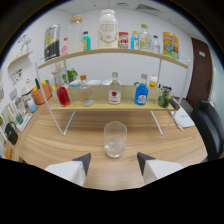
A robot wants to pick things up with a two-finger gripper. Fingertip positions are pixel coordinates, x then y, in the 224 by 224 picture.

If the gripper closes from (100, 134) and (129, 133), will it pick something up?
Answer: Yes

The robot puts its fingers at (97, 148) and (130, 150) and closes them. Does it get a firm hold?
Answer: No

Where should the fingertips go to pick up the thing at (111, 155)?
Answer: [[101, 135], [129, 135]]

